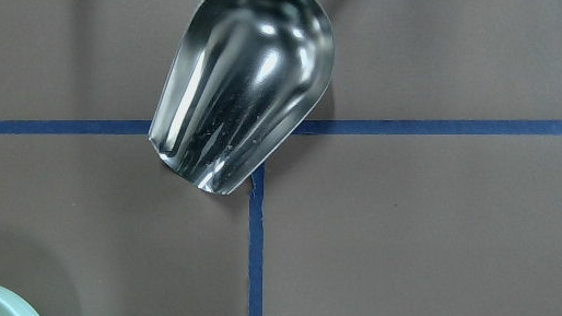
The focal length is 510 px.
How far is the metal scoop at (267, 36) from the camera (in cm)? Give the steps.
Physical size ≈ 9.5 cm
Edge pixels: (196, 9), (333, 62)
Apparent size = √((333 - 196)² + (62 - 9)²) = 147 px
Depth = focal length × physical size / apparent size = 510 × 9.5 / 147 = 33.0 cm
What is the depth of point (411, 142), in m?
0.35
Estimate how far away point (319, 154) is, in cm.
35.4
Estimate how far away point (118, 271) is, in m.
0.36
